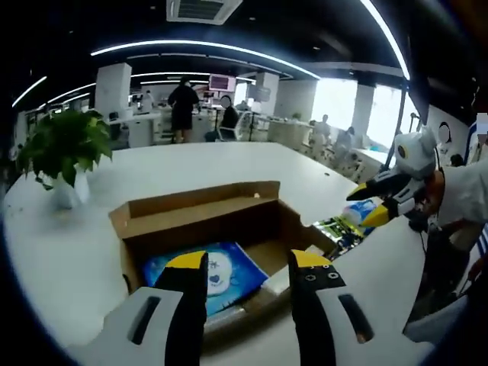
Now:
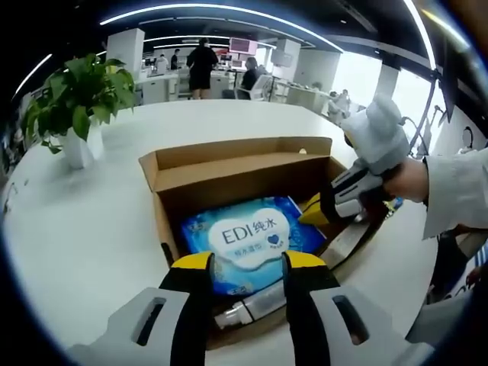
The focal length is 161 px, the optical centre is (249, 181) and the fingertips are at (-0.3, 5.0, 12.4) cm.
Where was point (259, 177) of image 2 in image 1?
[213, 223]
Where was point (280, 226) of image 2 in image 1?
[222, 268]
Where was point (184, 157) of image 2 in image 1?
[150, 207]
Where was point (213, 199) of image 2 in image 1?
[170, 244]
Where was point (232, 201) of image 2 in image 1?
[185, 246]
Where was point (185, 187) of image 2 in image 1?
[147, 234]
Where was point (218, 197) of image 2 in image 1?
[175, 243]
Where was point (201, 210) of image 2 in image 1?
[160, 253]
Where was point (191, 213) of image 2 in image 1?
[153, 255]
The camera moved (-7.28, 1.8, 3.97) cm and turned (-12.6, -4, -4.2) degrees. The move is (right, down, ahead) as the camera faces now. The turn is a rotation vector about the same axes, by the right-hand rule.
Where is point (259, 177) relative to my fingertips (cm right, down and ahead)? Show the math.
In image 1: (213, 223)
Lens distortion: too large to triangulate
Depth ≈ 21.2 cm
Right of the camera = (x − centre x) × depth ÷ focal length = (259 − 249) × 21.2 ÷ 161 = 1.3 cm
Down from the camera = (y − centre y) × depth ÷ focal length = (177 − 181) × 21.2 ÷ 161 = -0.5 cm
Offset = (right, down, depth) − fingertips = (1.3, -0.5, 21.2) − (-0.3, 5.0, 12.4) = (1.6, -5.5, 8.8) cm
If I closed now, would that point be between the fingertips? no
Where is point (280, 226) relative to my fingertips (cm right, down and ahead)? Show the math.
In image 1: (222, 268)
Lens distortion: too large to triangulate
Depth ≈ 20.8 cm
Right of the camera ≈ 4.1 cm
Down from the camera ≈ 6.1 cm
Offset = (right, down, depth) − fingertips = (4.1, 6.1, 20.8) − (-0.3, 5.0, 12.4) = (4.4, 1.1, 8.4) cm
If I closed now, would that point be between the fingertips? no
